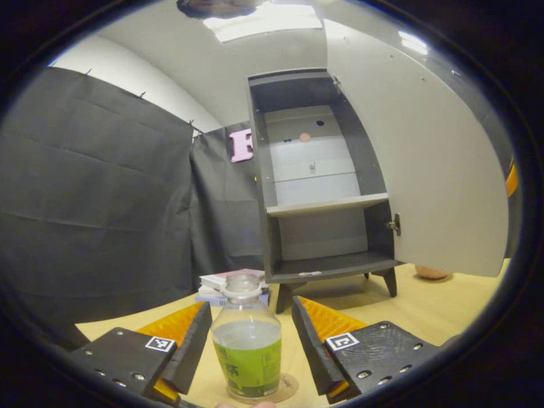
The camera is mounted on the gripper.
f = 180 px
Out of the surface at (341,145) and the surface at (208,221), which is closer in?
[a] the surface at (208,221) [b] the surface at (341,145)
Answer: [b]
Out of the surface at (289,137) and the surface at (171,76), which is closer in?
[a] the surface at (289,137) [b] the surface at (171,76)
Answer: [a]
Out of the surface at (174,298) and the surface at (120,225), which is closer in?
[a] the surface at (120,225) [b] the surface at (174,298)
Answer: [a]
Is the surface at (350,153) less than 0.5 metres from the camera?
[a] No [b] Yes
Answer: [a]
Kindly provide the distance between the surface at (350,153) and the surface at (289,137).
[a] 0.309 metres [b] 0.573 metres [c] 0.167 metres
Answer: [a]
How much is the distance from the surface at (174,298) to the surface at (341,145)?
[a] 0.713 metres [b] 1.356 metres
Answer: [b]
